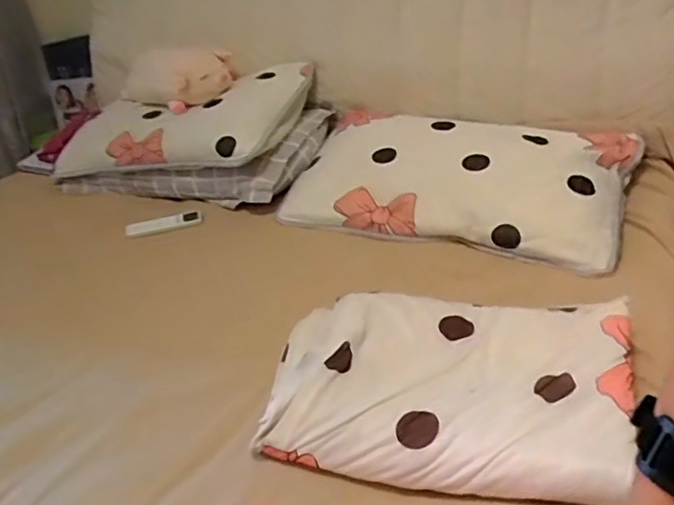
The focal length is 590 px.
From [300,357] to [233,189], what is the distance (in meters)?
0.681

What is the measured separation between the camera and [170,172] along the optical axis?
146.5 centimetres

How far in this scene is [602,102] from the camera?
50.47 inches

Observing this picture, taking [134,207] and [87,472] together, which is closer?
[87,472]

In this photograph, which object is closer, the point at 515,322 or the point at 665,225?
the point at 515,322

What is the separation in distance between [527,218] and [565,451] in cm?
55.3

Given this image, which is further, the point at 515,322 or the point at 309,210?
the point at 309,210

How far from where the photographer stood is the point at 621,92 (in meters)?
1.271

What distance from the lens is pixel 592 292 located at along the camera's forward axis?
1.012 m

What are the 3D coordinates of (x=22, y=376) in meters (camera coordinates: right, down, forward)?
(-0.541, 0.214, 1.024)

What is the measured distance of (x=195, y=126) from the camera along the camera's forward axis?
4.616 feet

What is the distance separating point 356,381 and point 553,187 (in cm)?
62.1

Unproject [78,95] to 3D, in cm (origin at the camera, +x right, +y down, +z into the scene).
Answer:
(-97.0, -59.1, 223.3)

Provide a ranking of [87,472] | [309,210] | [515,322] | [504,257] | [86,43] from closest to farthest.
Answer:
[87,472] < [515,322] < [504,257] < [309,210] < [86,43]

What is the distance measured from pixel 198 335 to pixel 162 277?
16.0cm

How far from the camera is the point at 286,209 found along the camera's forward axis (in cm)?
133.3

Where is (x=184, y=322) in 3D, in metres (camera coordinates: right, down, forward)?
(-0.356, 0.165, 1.390)

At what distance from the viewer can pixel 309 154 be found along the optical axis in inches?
58.56

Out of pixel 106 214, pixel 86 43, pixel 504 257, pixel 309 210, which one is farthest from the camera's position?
pixel 86 43

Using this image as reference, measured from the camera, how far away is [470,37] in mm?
1434

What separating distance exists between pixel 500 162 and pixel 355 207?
0.311 metres

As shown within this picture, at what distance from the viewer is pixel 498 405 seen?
27.97 inches

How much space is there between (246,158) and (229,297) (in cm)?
32.6
